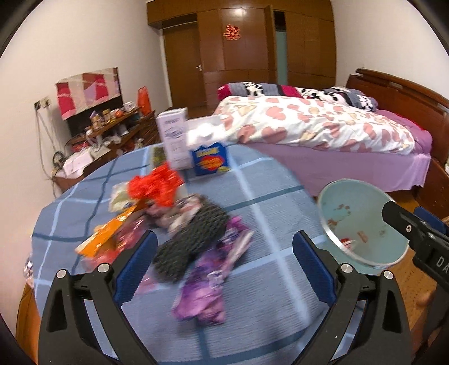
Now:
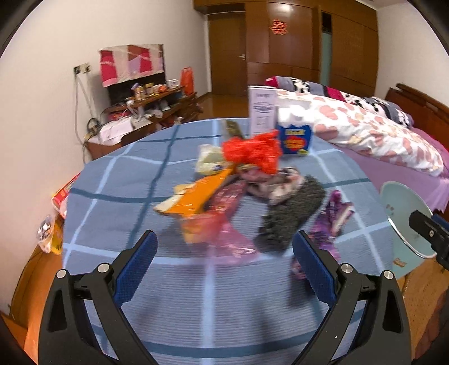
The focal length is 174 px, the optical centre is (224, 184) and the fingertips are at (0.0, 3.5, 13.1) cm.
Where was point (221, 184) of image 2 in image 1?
[124, 222]
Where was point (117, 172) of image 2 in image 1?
[63, 215]
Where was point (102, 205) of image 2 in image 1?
[54, 246]
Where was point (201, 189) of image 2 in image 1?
[107, 229]
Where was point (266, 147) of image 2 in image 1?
[159, 182]
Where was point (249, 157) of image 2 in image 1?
[146, 193]
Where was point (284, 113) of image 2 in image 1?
[192, 135]
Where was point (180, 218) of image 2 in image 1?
[88, 258]
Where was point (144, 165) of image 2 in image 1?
[83, 206]
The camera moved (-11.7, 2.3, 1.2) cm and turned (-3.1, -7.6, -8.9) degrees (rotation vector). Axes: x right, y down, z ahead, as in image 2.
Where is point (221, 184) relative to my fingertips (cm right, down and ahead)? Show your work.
Same point in image 1: (124, 222)
Lens distortion: too large to triangulate
Estimated depth ≈ 22.5 cm
Right of the camera = (x - centre x) · depth / focal length = (221 - 224) · 22.5 / 174 = -0.4 cm
Down from the camera = (y - centre y) · depth / focal length = (184 - 184) · 22.5 / 174 = 0.0 cm
Offset = (right, down, depth) - fingertips = (-0.4, 0.0, 22.5) - (0.0, 3.5, 13.1) = (-0.4, -3.5, 9.4) cm
Between the fingers? no
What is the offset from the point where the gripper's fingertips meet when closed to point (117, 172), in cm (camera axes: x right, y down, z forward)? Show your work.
Same point in image 1: (63, 215)
Lens distortion: too large to triangulate
Estimated depth ≈ 28.5 cm
Right of the camera ≈ -20.4 cm
Down from the camera ≈ -2.3 cm
Offset = (right, down, depth) - fingertips = (-20.4, -2.3, 28.5) - (0.0, 3.5, 13.1) = (-20.4, -5.8, 15.4) cm
Between the fingers? no
